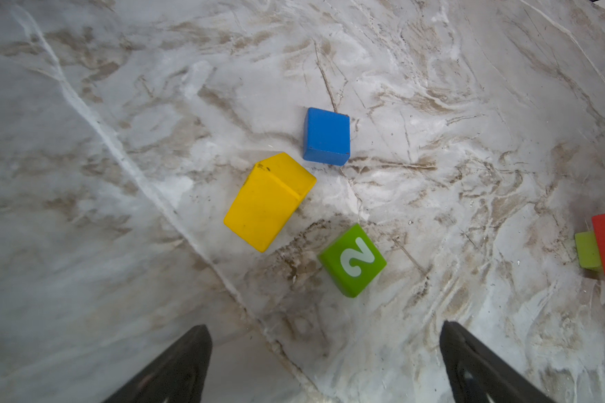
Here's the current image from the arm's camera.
The alignment correction needed for the blue cube at [327, 136] in the gripper's frame is 0.2 cm to the right and 5.7 cm up.
The gap between the jaw tips and the green cube at [353, 260] is about 5.1 cm.
The scene depth at the yellow bar at [267, 202] is 12.6 cm.
The left/right displacement of the yellow bar at [267, 202] relative to the tool tip is 3.1 cm to the left.
